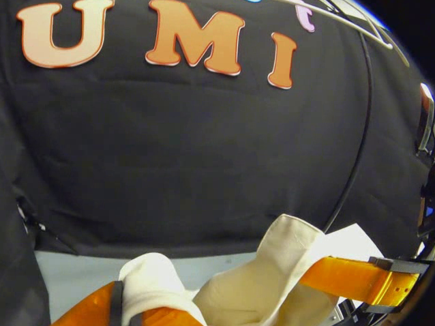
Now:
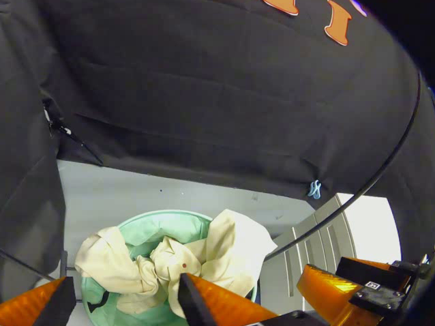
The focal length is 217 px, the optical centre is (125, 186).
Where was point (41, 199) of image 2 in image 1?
[24, 287]
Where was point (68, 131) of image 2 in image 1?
[42, 227]
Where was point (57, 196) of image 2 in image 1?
[39, 284]
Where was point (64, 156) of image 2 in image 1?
[41, 247]
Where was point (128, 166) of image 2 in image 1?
[103, 251]
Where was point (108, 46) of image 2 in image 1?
[70, 145]
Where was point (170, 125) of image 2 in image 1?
[136, 212]
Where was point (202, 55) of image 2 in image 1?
[154, 146]
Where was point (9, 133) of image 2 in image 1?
out of view
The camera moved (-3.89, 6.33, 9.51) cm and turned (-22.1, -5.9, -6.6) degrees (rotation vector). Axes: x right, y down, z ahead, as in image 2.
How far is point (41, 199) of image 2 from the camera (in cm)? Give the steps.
Same point in image 1: (24, 287)
Lens distortion: too large to triangulate
Estimated depth: about 99.8 cm
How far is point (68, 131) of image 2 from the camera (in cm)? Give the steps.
Same point in image 1: (42, 227)
Lens distortion: too large to triangulate
Estimated depth: about 111.4 cm
